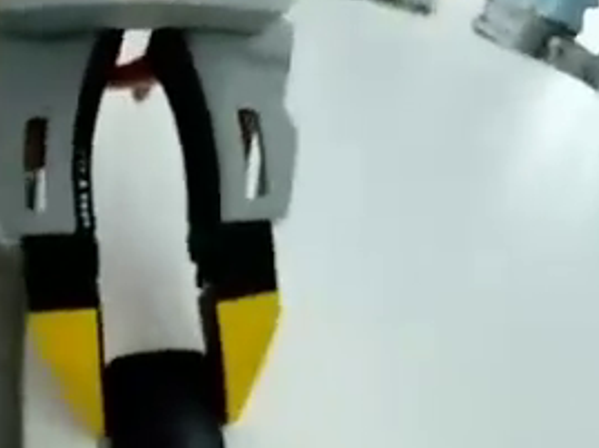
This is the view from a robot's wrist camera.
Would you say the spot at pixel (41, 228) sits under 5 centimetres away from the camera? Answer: No
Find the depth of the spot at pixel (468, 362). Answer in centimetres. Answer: 20.4
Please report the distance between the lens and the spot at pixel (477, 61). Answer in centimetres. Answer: 64.7
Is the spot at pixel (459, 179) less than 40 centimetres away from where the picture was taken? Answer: Yes
